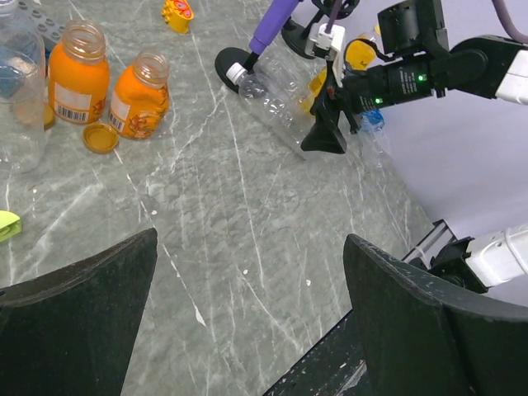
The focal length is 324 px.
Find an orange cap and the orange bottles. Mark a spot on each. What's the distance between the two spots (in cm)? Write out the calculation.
Orange cap: at (101, 138), depth ≈ 41.0 cm
Orange bottles: at (78, 74), depth ≈ 34.6 cm
Difference in the image plane ≈ 5.7 cm
Depth difference = 41.0 − 34.6 = 6.4 cm
Straight-line distance = √(difference in the image plane² + depth difference²) = √(5.7² + 6.4²) = 8.6 cm
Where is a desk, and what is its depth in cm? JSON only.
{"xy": [247, 215], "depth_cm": 48.1}
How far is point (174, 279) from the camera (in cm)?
38.3
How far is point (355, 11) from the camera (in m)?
0.767
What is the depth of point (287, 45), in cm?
76.9
